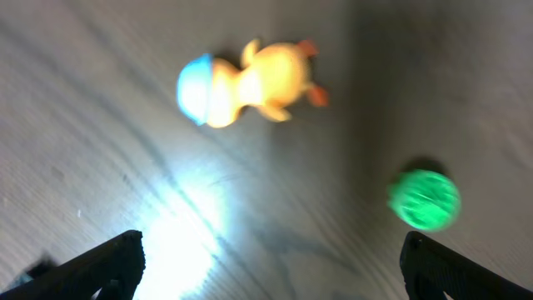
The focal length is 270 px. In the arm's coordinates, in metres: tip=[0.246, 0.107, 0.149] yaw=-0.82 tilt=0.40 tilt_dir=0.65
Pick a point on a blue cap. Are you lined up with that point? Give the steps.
Blue cap: at (195, 88)
Where the gripper would land: (260, 176)
Gap right in the image ≈ -0.050 m
Gap up in the image ≈ 0.074 m
Image right, in the arm's axes = (cos(yaw), sin(yaw)) = (cos(-0.82), sin(-0.82)) = (0.682, -0.731)
Image up, in the arm's axes = (-sin(yaw), cos(yaw)) = (0.731, 0.682)
Move = gap right * image right + gap up * image up = -0.050 * (0.682, -0.731) + 0.074 * (0.731, 0.682) = (0.020, 0.087) m
Target = tip + move = (0.246, 0.107) + (0.020, 0.087) = (0.266, 0.194) m
Distance to move = sqrt(0.020^2 + 0.087^2) = 0.089 m
Lined up (within 0.02 m)? 0.089 >= 0.02, so no
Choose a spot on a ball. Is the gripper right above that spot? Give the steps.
Ball: at (424, 198)
Where the gripper would land: (260, 176)
Gap right in the image ≈ 0.143 m
Gap up in the image ≈ -0.014 m
Image right, in the arm's axes = (cos(yaw), sin(yaw)) = (cos(-0.82), sin(-0.82)) = (0.682, -0.731)
Image up, in the arm's axes = (-sin(yaw), cos(yaw)) = (0.731, 0.682)
Move = gap right * image right + gap up * image up = 0.143 * (0.682, -0.731) + (-0.014) * (0.731, 0.682) = (0.087, -0.114) m
Target = tip + move = (0.246, 0.107) + (0.087, -0.114) = (0.333, -0.007) m
Distance to move = sqrt(0.087^2 + (-0.114)^2) = 0.143 m
Lined up (within 0.02 m)? 0.143 >= 0.02, so no
